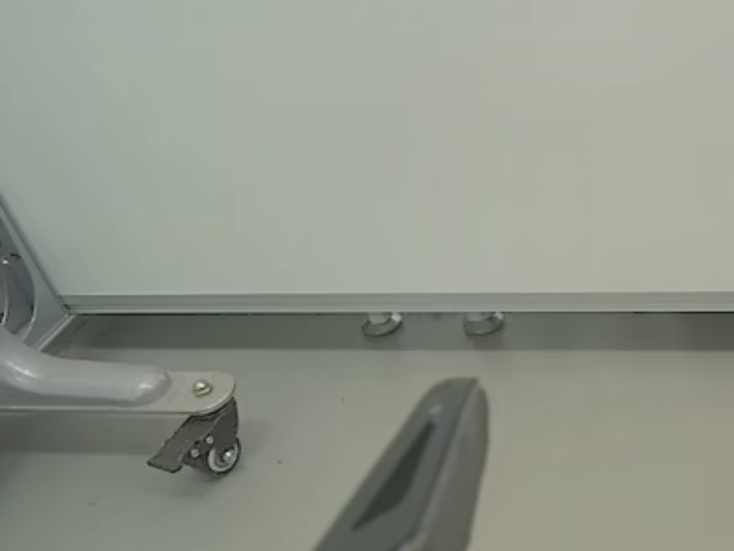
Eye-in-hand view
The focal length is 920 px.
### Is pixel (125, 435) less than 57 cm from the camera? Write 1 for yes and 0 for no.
0

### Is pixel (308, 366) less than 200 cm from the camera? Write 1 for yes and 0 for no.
1

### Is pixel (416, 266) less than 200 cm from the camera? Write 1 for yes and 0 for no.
1

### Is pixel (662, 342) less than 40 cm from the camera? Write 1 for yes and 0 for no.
0

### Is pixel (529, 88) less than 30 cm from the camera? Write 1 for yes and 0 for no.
0

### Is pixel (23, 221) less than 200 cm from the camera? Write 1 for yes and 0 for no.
1

